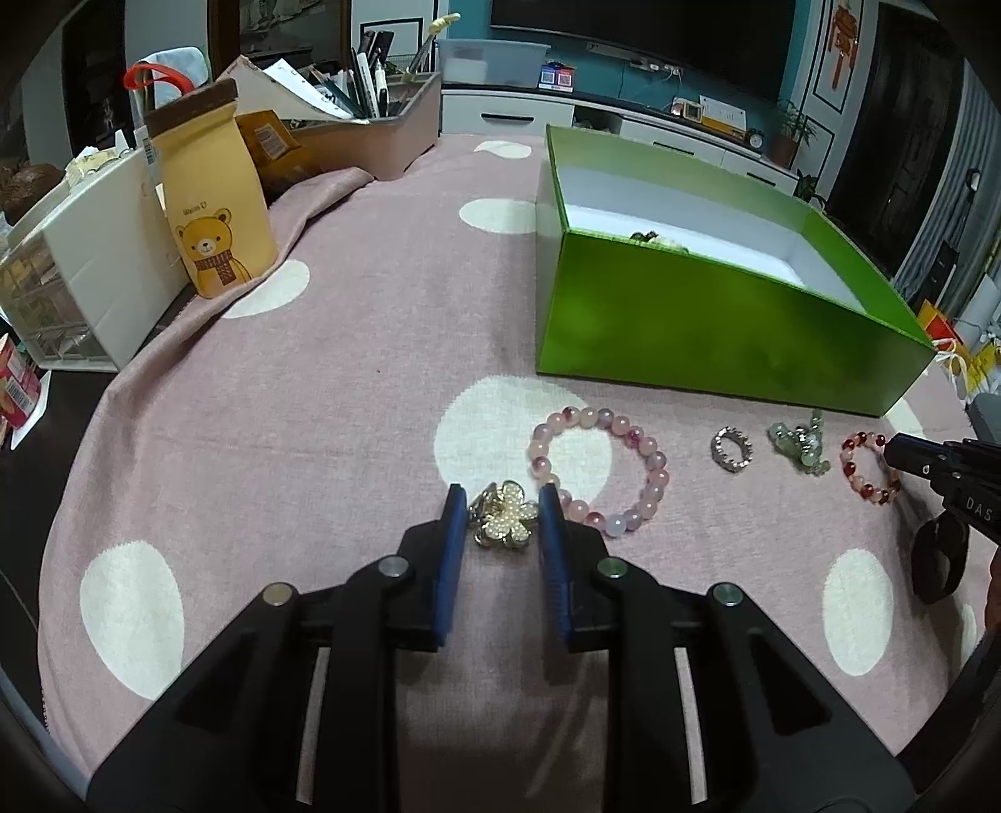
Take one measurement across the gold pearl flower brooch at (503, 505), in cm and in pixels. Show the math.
Real size ≈ 2.2 cm
Edges: (503, 481), (503, 546)
Size in the image = 546 - 481 = 65 px
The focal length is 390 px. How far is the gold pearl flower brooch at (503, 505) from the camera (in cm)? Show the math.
Distance from the camera = focal length * real size / size in the image = 390 * 2.2 / 65 = 13.2 cm
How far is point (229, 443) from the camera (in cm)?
13.9
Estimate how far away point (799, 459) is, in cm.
15.6
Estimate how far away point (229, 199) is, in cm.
16.7
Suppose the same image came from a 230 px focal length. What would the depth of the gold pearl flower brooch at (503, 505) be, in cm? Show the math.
Distance from the camera = focal length * real size / size in the image = 230 * 2.2 / 65 = 7.8 cm
